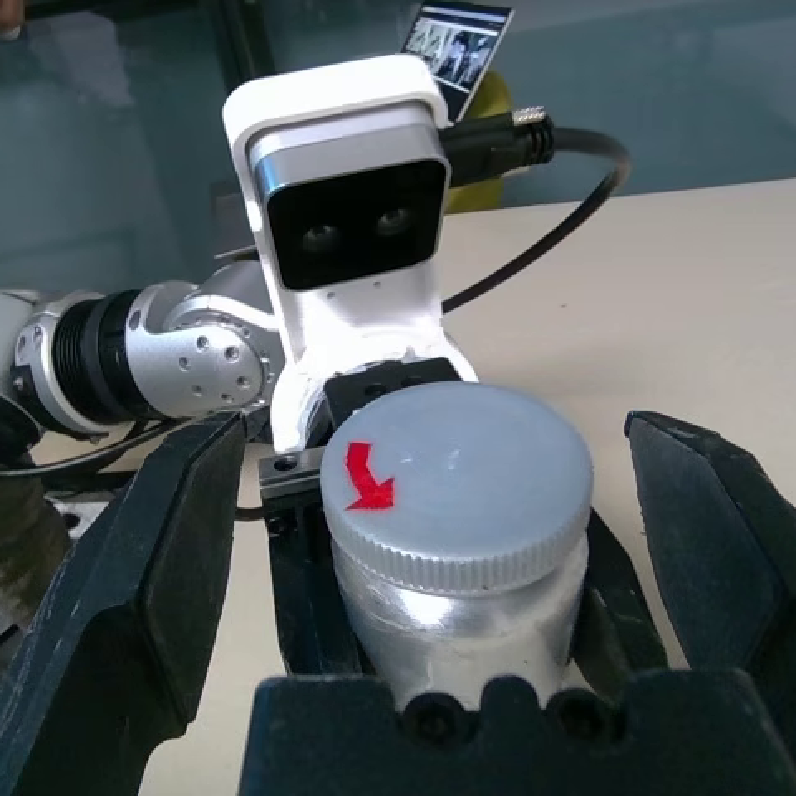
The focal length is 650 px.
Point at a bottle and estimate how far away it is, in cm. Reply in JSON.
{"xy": [455, 539], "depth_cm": 10.8}
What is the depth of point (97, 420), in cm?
28.2
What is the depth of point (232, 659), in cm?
30.0
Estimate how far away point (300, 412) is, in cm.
18.9
